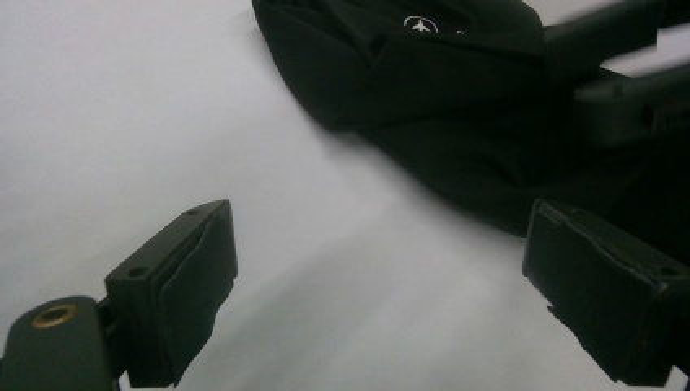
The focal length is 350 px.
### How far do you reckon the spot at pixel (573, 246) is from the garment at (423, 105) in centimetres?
Roughly 10.0 cm.

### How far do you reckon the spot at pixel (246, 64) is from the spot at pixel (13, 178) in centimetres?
Roughly 11.9 cm.

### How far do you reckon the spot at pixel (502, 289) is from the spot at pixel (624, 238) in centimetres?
Roughly 8.0 cm.

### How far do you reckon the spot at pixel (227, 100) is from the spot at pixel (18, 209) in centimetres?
Roughly 9.7 cm.

